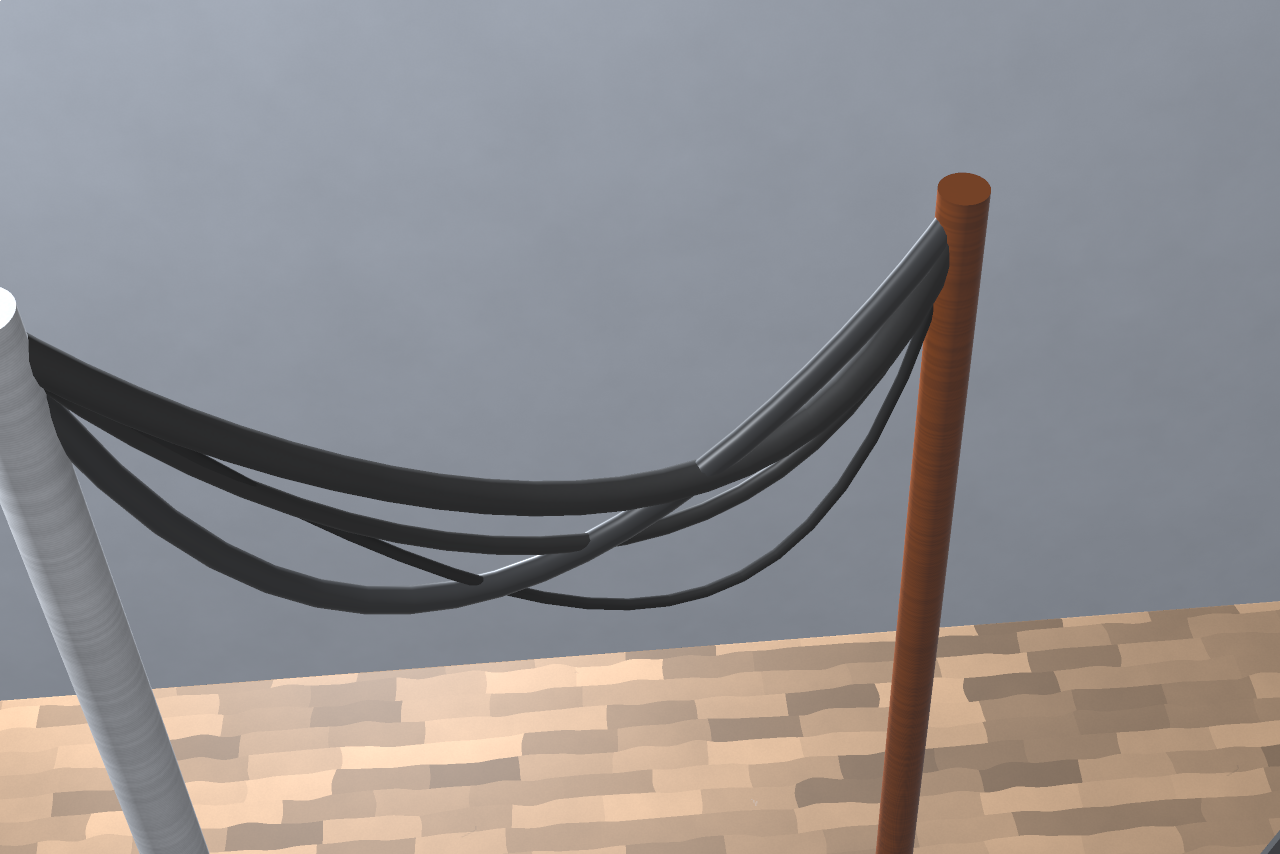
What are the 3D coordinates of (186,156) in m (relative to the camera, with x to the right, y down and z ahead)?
(-0.251, -0.150, 1.064)

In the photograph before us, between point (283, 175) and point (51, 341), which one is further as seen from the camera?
point (51, 341)

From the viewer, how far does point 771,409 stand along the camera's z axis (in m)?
0.491

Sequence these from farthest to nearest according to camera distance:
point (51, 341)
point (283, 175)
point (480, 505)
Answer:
1. point (51, 341)
2. point (283, 175)
3. point (480, 505)

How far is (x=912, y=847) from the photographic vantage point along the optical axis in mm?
661

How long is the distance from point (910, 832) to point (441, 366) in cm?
60.4

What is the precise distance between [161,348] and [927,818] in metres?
0.575

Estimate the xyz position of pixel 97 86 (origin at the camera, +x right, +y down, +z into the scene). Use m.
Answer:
(-0.291, -0.182, 1.028)

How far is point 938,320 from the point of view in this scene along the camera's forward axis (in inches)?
19.20

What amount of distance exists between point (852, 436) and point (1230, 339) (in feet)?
0.810

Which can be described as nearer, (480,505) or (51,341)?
(480,505)

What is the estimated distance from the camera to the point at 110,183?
3.520 ft

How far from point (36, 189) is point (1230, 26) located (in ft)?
2.189

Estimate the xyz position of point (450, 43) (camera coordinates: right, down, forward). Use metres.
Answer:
(-0.101, -0.205, 1.024)

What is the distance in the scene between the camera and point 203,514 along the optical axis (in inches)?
49.84

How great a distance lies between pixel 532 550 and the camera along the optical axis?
1.620 ft

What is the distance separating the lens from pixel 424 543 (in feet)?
1.568

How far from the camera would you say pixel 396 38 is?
40.15 inches

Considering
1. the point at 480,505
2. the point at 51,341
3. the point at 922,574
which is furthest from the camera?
the point at 51,341

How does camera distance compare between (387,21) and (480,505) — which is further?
(387,21)

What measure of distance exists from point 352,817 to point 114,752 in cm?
36.6

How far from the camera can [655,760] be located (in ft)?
2.798

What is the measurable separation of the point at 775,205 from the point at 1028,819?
1.401 ft
